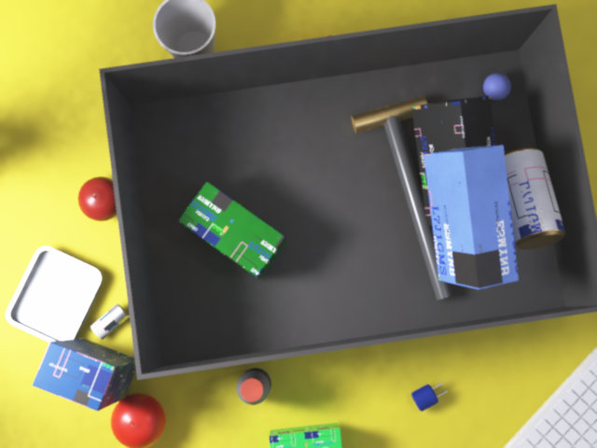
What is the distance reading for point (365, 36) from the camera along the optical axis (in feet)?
3.55

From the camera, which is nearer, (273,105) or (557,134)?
(557,134)

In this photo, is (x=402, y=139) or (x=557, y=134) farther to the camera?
(x=402, y=139)

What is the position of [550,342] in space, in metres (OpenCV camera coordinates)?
(0.365, 0.171, 1.202)

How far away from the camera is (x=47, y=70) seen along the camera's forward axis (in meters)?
1.25

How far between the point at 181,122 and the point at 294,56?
217mm

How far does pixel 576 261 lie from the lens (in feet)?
3.71

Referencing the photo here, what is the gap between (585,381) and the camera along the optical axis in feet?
3.87

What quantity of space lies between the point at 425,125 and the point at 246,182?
27.5cm

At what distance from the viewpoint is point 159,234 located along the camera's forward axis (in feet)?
3.99

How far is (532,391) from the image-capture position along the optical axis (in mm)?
1194

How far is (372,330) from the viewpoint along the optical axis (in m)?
1.20

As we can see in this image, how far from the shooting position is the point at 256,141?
1231mm

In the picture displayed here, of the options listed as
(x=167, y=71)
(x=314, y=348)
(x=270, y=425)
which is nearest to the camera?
(x=314, y=348)

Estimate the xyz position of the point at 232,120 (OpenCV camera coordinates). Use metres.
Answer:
(-0.098, -0.153, 1.235)

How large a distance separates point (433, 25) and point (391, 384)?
503mm

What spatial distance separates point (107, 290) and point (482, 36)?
64.6cm

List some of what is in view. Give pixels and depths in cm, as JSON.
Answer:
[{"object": "hammer", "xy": [407, 177], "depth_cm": 120.0}, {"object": "tray", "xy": [55, 296], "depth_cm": 120.6}]
